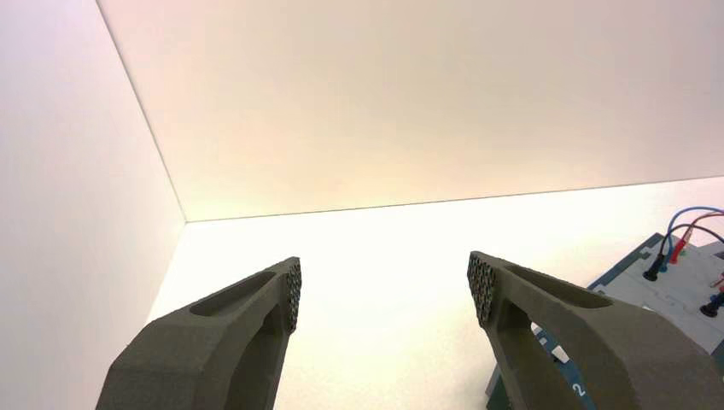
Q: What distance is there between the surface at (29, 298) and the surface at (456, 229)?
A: It's about 50.5 cm.
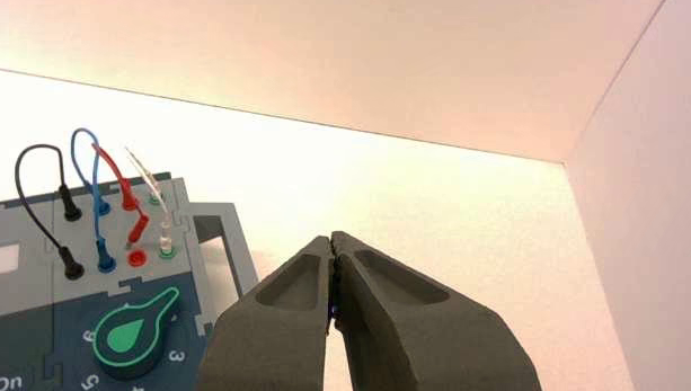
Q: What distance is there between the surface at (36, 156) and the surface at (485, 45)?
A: It's about 48.8 cm.
